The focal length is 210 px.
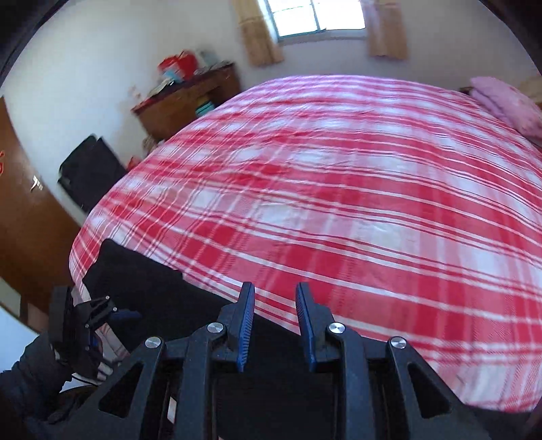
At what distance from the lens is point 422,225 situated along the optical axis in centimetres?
23.5

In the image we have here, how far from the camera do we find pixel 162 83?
4.785 feet

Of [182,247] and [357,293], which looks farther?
[182,247]

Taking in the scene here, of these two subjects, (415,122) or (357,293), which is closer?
(357,293)

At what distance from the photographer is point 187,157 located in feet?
1.798

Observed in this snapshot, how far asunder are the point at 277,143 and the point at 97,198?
1.756m

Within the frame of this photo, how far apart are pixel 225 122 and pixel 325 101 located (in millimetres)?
370

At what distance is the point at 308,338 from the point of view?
0.240ft

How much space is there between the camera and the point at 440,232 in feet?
0.719

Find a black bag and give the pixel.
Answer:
(91,169)

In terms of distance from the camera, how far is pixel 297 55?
1.531 meters

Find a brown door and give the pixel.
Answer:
[27, 220]

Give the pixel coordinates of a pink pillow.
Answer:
(508,105)

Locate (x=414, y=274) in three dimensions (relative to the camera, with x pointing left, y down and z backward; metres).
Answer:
(-0.164, 0.048, -0.198)

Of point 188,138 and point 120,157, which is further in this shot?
point 120,157

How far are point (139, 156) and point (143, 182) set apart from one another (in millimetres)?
1752

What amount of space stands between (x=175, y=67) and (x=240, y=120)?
189.7 centimetres

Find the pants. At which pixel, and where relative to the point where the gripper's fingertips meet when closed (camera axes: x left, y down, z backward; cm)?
(149,288), offset (19.1, 4.8, -14.1)

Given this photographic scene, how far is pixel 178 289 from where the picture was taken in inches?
9.93

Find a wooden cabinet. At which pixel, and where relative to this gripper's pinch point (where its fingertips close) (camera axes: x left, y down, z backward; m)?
[190,102], offset (0.796, -1.292, -1.456)

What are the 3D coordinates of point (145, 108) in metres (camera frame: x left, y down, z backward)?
(1.241, -1.207, -1.464)

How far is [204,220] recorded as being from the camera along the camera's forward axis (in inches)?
13.69
